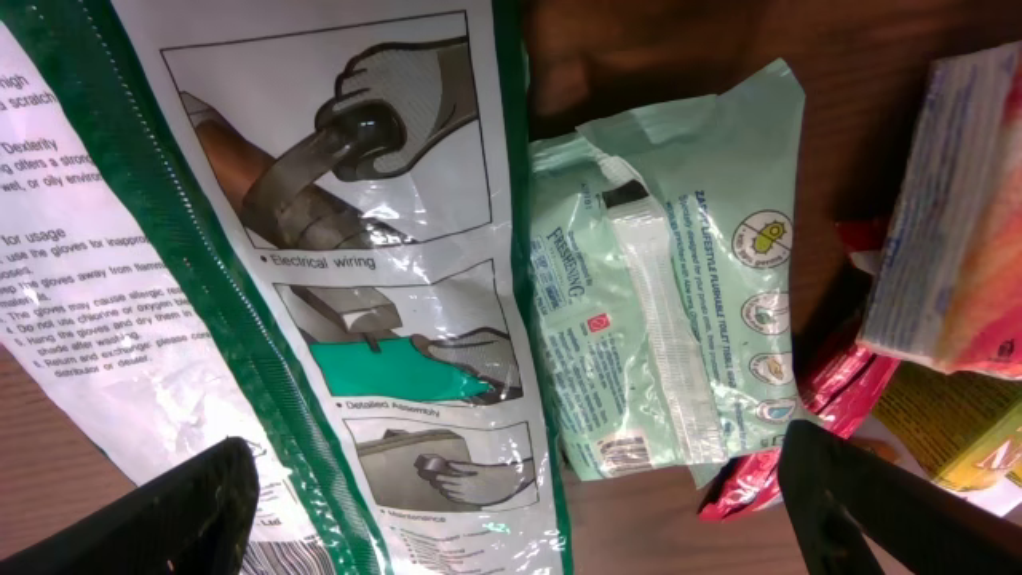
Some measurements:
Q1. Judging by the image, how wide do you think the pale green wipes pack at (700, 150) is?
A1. ~56 mm

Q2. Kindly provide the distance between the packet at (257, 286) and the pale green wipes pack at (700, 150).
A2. ~100 mm

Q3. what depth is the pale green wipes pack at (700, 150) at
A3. ~108 mm

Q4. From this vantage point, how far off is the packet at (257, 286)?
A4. ~115 mm

